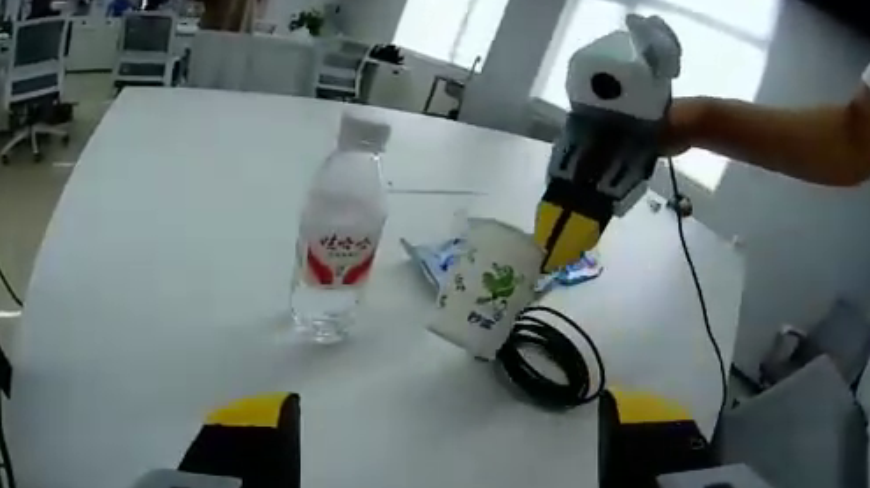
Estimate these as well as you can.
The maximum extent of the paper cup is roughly 3.4 inches.
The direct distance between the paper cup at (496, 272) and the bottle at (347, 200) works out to 4.1 inches.
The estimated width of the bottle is 2.1 inches.
